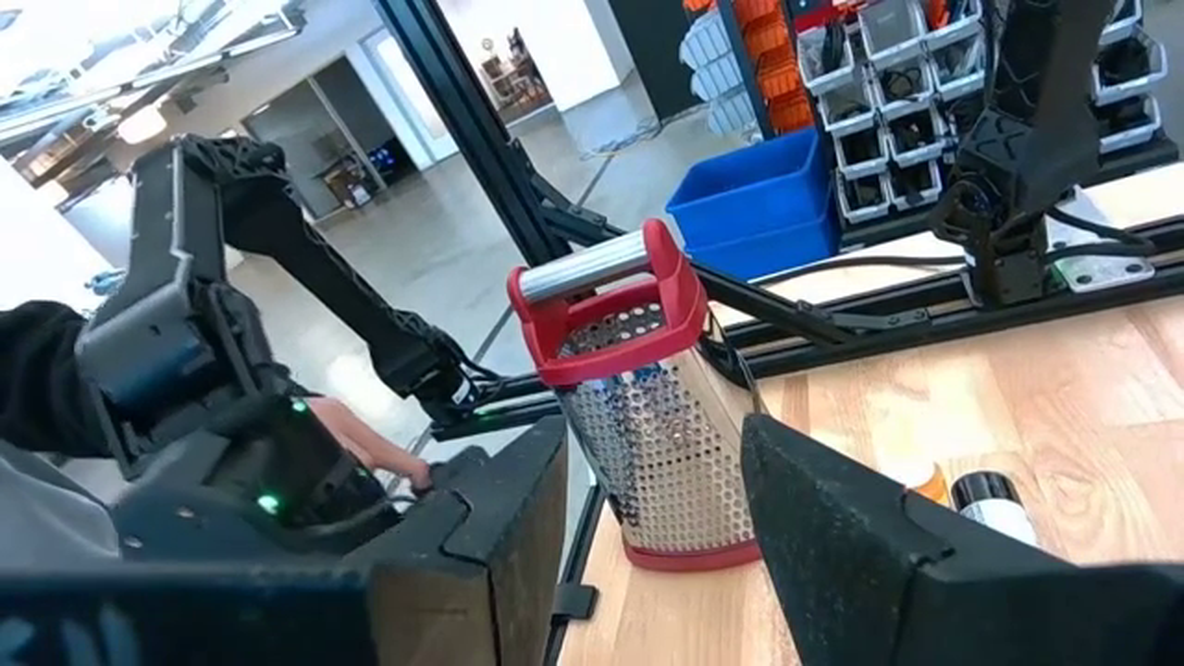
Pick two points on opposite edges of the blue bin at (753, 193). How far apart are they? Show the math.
Real span ≈ 53.5 cm
Edge pixels: (678, 223), (828, 181)
Span in pixels = √((828 − 678)² + (223 − 181)²) = 156 px
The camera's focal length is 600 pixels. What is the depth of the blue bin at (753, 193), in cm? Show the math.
Depth = focal length × real span / span in pixels = 600 × 53.5 / 156 = 205.8 cm
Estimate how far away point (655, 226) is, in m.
0.35
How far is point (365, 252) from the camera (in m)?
5.50
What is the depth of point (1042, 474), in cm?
37.6
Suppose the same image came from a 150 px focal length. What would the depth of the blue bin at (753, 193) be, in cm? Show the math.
Depth = focal length × real span / span in pixels = 150 × 53.5 / 156 = 51.4 cm
